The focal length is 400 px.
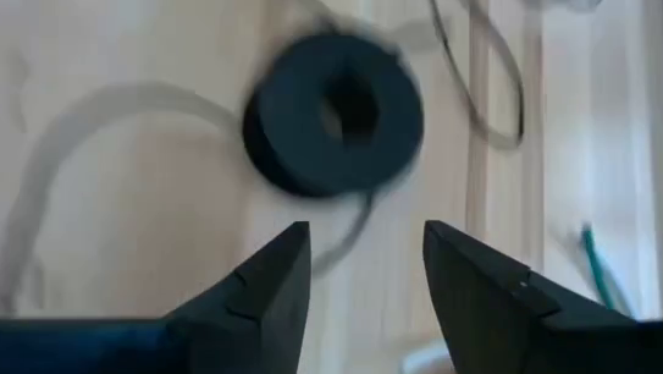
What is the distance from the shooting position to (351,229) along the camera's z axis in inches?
7.18

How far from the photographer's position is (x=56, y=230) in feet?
0.446

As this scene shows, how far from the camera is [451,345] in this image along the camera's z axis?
8.8 centimetres

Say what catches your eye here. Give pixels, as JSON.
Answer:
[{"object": "puck", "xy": [332, 113]}]

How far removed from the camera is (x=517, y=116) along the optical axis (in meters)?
0.237

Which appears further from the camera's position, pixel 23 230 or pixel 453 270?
pixel 23 230

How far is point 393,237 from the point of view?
191mm

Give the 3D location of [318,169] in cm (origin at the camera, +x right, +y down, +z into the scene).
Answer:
(-0.5, -0.7, 14.3)

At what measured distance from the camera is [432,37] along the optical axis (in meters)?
0.218

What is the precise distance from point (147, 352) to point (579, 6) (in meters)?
0.344

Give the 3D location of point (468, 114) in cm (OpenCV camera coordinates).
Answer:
(7.8, -4.1, 22.1)

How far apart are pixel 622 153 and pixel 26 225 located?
1.126 ft

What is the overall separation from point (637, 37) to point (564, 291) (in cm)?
33.9

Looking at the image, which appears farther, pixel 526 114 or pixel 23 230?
pixel 526 114

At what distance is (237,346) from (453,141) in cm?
18.9

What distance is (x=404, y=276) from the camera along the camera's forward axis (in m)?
0.190

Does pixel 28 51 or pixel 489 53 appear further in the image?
pixel 489 53

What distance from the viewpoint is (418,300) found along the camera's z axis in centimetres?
19.1
